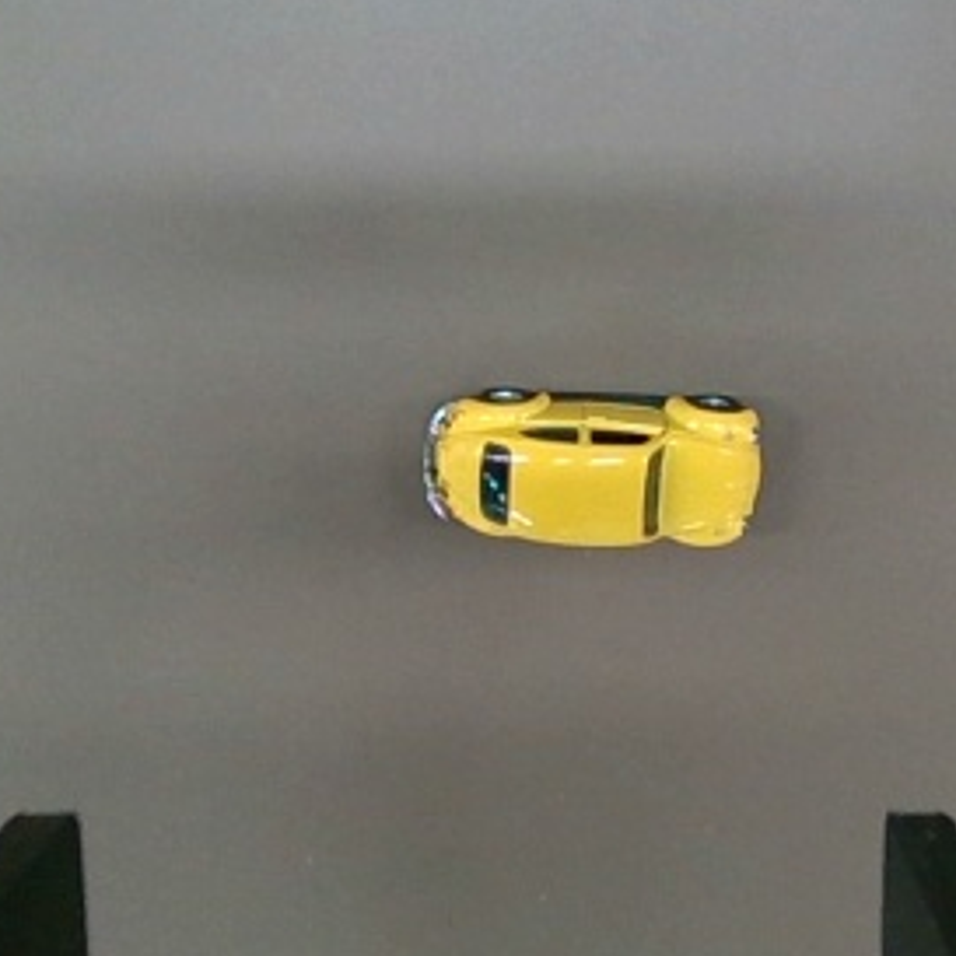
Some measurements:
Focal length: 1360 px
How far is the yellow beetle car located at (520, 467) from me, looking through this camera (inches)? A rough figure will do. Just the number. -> 17
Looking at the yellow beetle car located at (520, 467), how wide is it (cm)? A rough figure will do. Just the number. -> 5
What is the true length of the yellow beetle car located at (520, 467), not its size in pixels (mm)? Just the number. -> 107
